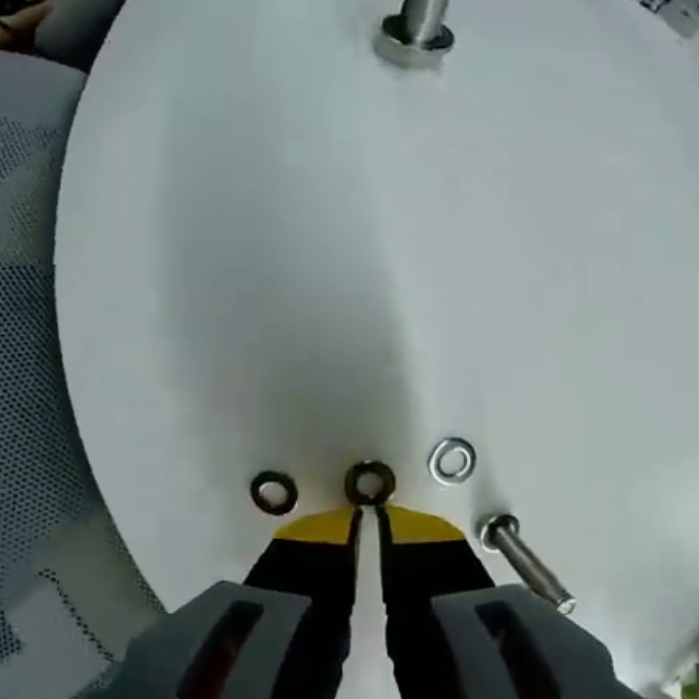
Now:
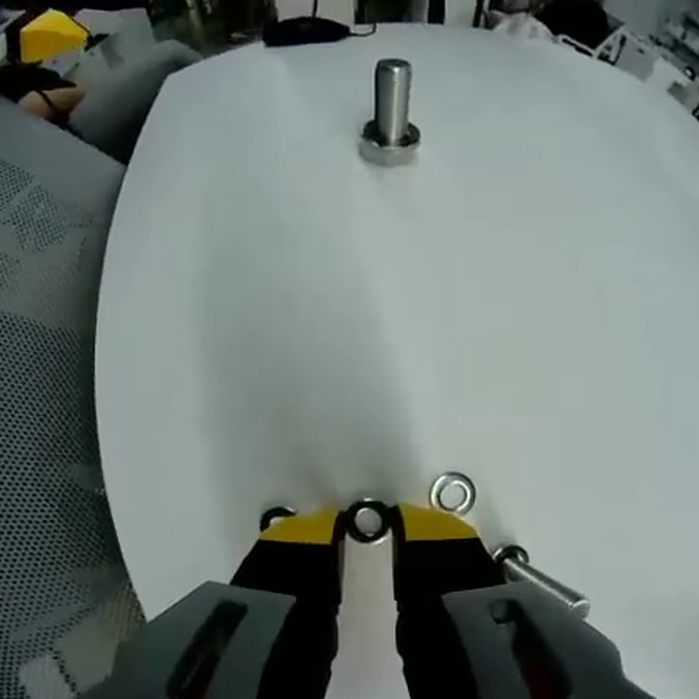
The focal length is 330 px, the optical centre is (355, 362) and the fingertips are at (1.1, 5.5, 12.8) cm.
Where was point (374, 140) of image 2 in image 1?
[396, 37]
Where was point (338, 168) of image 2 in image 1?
[350, 69]
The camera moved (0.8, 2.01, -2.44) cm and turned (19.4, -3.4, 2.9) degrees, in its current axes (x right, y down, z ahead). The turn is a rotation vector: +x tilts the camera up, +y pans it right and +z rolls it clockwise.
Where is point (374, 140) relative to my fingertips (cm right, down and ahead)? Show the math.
Same point in image 1: (396, 37)
Lens distortion: too large to triangulate
Depth ≈ 16.3 cm
Right of the camera ≈ 1.1 cm
Down from the camera ≈ -13.1 cm
Offset = (right, down, depth) − fingertips = (1.1, -13.1, 16.3) − (1.1, 5.5, 12.8) = (0.0, -18.6, 3.5) cm
Between the fingers? no
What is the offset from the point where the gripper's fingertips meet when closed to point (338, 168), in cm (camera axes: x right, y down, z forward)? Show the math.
Same point in image 1: (350, 69)
Lens distortion: too large to triangulate
Depth ≈ 17.8 cm
Right of the camera ≈ -1.0 cm
Down from the camera ≈ -11.9 cm
Offset = (right, down, depth) − fingertips = (-1.0, -11.9, 17.8) − (1.1, 5.5, 12.8) = (-2.1, -17.4, 5.0) cm
Between the fingers? no
